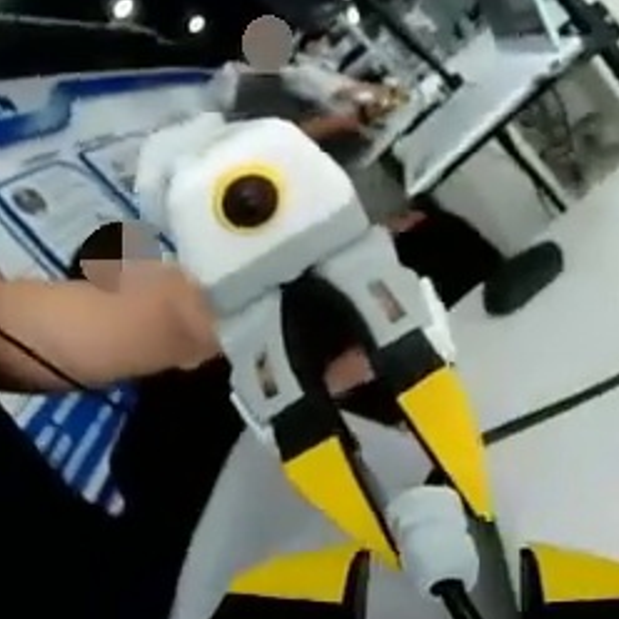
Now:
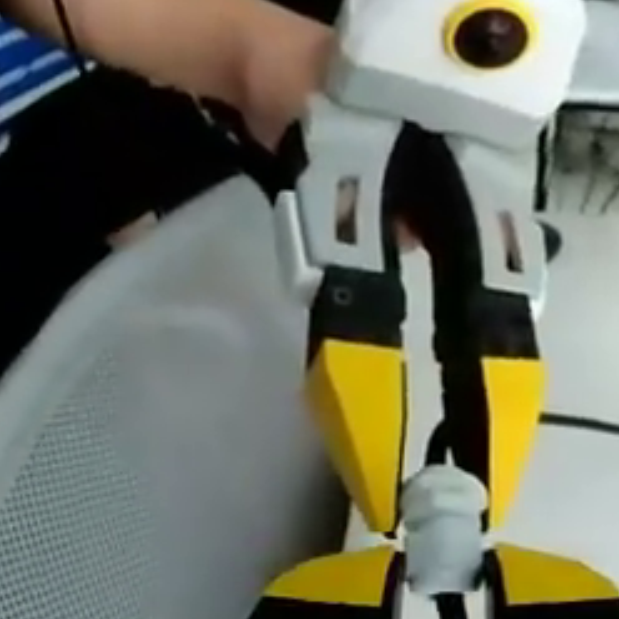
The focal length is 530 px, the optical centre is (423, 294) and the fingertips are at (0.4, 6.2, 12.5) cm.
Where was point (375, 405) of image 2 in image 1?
[334, 483]
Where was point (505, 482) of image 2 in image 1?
[468, 477]
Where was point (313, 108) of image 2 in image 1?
[218, 330]
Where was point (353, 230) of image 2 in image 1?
[274, 385]
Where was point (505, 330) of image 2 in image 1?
[411, 364]
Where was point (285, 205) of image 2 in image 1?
[235, 402]
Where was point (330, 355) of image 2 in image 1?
[292, 472]
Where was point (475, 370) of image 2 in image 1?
[402, 411]
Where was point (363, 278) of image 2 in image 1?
[293, 409]
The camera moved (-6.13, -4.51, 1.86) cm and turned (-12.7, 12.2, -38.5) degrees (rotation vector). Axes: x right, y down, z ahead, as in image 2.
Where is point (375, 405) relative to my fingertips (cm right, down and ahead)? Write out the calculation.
Match in image 1: (334, 483)
Lens distortion: small
Corrected for the turn = (334, 483) rotated by (12.7, -12.2, 38.5) degrees = (159, 240)
Disparity in x = 159 - 375 = -216 px
Pixels from centre = 159 - 423 = -264 px
Depth = (focal length · move right - pixels from centre · move ahead) / disparity = (530 · (-6.13) - (-264) · 1.86) / (-216) = (-3248.9 - (-491.04)) / (-216) = -2757.86 / (-216) = 12.8 cm
Right of the camera = (x - centre x) · depth / focal length = (375 - 423) · 12.8 / 530 = -1.2 cm
Down from the camera = (y - centre y) · depth / focal length = (405 - 294) · 12.8 / 530 = 2.7 cm
Offset = (right, down, depth) - fingertips = (-1.2, 2.7, 12.8) - (0.4, 6.2, 12.5) = (-1.6, -3.5, 0.3) cm
Is that point where the fingertips would close? no
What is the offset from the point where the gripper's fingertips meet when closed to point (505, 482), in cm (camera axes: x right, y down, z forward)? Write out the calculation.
Match in image 1: (468, 477)
Lens distortion: small
Corrected for the turn = (468, 477) rotated by (12.7, -12.2, 38.5) degrees = (279, 316)
Disparity in x = 279 - 505 = -226 px
Pixels from centre = 279 - 423 = -144 px
Depth = (focal length · move right - pixels from centre · move ahead) / disparity = (530 · (-6.13) - (-144) · 1.86) / (-226) = (-3248.9 - (-267.84)) / (-226) = -2981.06 / (-226) = 13.2 cm
Right of the camera ≈ 2.2 cm
Down from the camera ≈ 5.0 cm
Offset = (right, down, depth) - fingertips = (2.2, 5.0, 13.2) - (0.4, 6.2, 12.5) = (1.8, -1.2, 0.7) cm
Is that point where the fingertips would close? maybe
